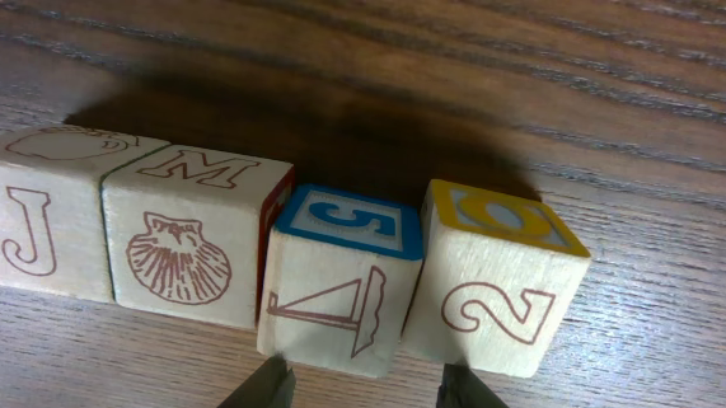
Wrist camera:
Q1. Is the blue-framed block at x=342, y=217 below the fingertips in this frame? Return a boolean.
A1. False

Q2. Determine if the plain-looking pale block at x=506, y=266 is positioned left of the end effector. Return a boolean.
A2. False

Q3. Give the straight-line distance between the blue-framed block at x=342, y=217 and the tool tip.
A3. 3.8 centimetres

